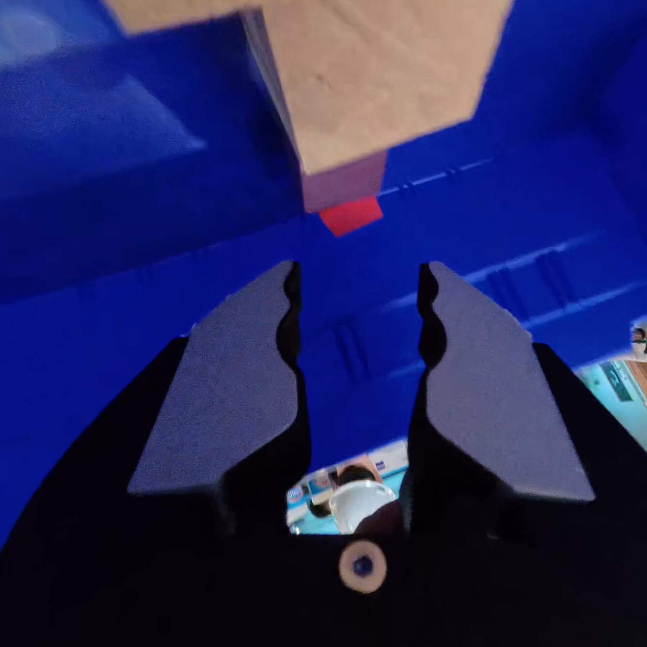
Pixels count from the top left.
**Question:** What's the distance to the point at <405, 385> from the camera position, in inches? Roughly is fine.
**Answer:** 6 inches

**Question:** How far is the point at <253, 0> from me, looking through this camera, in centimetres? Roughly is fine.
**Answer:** 4 centimetres

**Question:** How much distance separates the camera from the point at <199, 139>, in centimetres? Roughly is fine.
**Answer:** 12 centimetres

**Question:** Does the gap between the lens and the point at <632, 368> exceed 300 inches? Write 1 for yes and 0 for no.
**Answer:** 0

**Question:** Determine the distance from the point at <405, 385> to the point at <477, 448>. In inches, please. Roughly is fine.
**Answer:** 3 inches

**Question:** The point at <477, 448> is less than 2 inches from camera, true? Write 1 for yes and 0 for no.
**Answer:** 0

